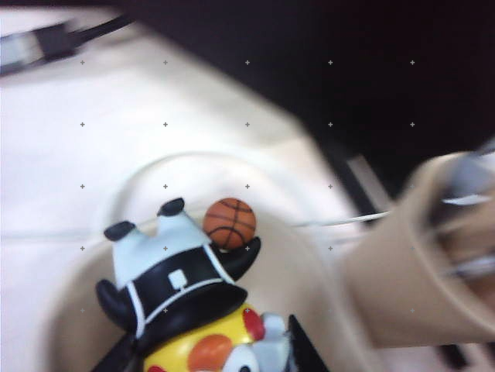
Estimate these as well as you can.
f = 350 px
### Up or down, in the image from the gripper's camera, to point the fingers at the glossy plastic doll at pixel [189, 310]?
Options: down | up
up

